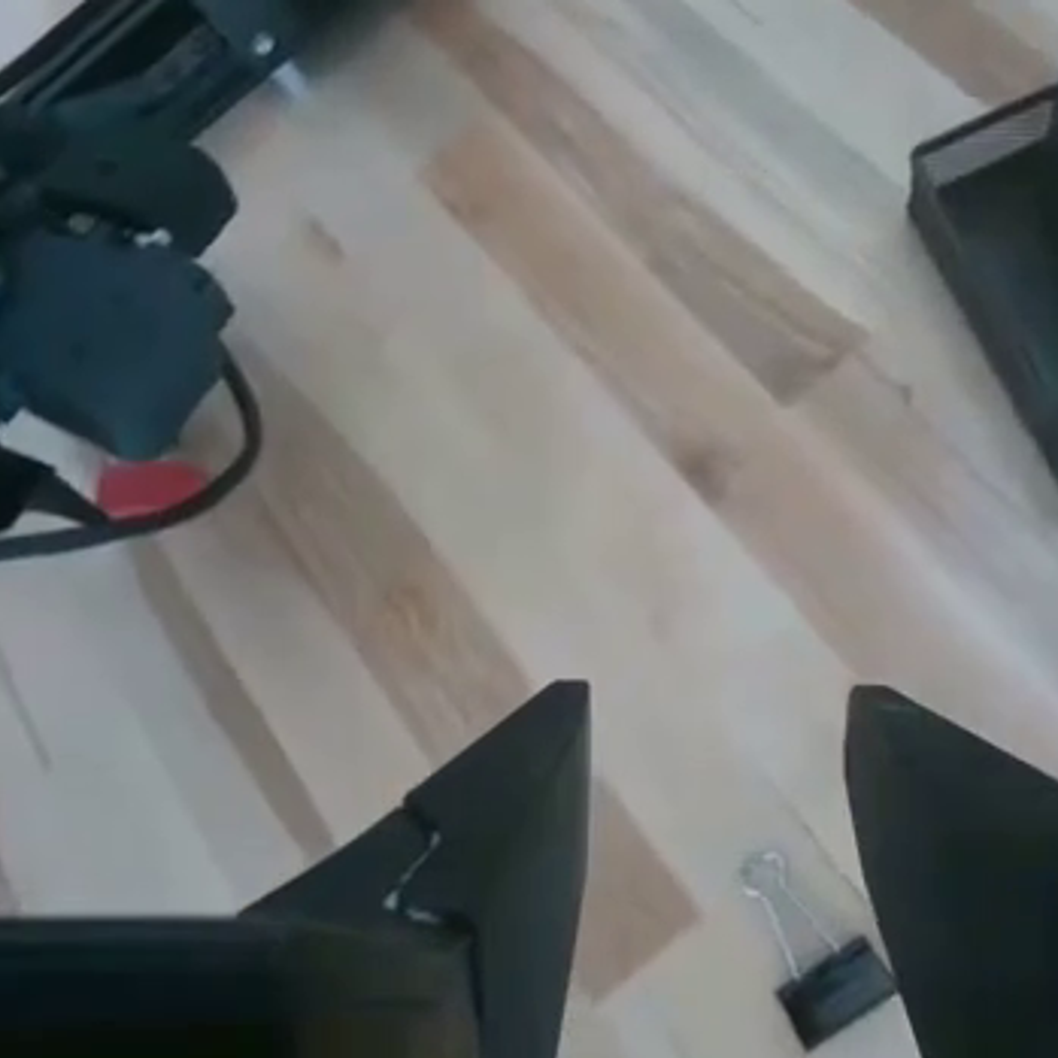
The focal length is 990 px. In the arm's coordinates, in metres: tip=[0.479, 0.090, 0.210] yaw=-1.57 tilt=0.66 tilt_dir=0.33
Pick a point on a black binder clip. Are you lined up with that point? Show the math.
Black binder clip: pixel (838, 989)
Going straight down, the gripper lands at: (827, 779)
Error right in the picture ≈ 0.001 m
Error up in the picture ≈ -0.062 m
Picture right, in the arm's axes = (cos(yaw), sin(yaw)) = (cos(-1.57), sin(-1.57)) = (0.001, -1.000)
Picture up, in the arm's axes = (-sin(yaw), cos(yaw)) = (1.000, 0.001)
Move = error right × picture right + error up × picture up = 0.001 × (0.001, -1.000) + (-0.062) × (1.000, 0.001) = (-0.062, -0.001) m
New position = tip + move = (0.479, 0.090) + (-0.062, -0.001) = (0.417, 0.089) m
Length of the move = √((-0.062)² + (-0.001)²) = 0.062 m
Lined up (within 0.02 m)? 0.062 ≥ 0.02, so no
